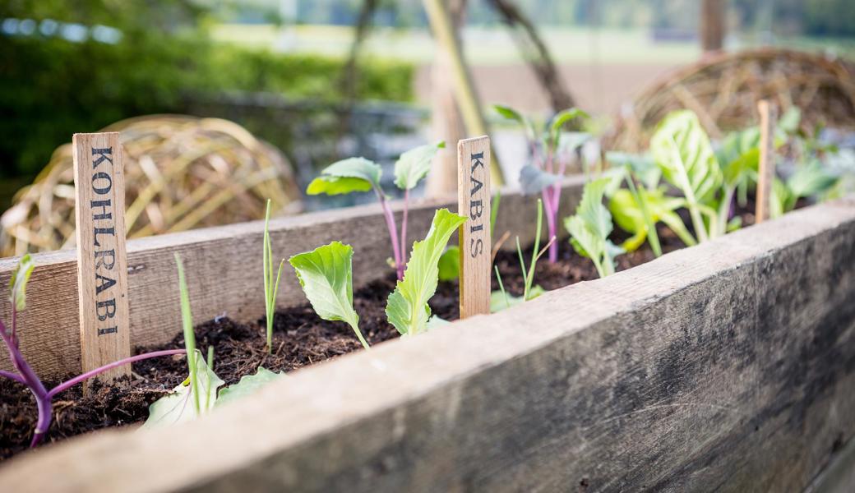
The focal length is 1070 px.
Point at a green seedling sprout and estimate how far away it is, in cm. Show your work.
Location: (548, 162)
Edge pixels: (548, 122), (552, 262)
Span in pixels = √((552 − 548)² + (262 − 122)²) = 140 px
Physical span ≈ 16.4 cm
Distance = focal length × physical span ÷ span in pixels = 1070 × 16.4 ÷ 140 = 125.3 cm
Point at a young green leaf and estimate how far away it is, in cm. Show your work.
Location: (187, 333)
Edge pixels: (177, 252), (197, 412)
Span in pixels = √((197 − 177)² + (412 − 252)²) = 161 px
Physical span ≈ 11.0 cm
Distance = focal length × physical span ÷ span in pixels = 1070 × 11.0 ÷ 161 = 73.1 cm
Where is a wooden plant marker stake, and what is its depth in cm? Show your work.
Location: (102, 251)
Edge pixels: (97, 133), (107, 380)
Span in pixels = √((107 − 97)² + (380 − 133)²) = 247 px
Physical span ≈ 19.9 cm
Distance = focal length × physical span ÷ span in pixels = 1070 × 19.9 ÷ 247 = 86.2 cm
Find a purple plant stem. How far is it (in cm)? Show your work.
Location: (111, 366)
Edge pixels: (48, 392), (185, 349)
Span in pixels = √((185 − 48)² + (392 − 349)²) = 144 px
Physical span ≈ 10.7 cm
Distance = focal length × physical span ÷ span in pixels = 1070 × 10.7 ÷ 144 = 79.5 cm
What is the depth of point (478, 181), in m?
0.893
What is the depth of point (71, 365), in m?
0.947
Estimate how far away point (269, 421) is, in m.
0.619
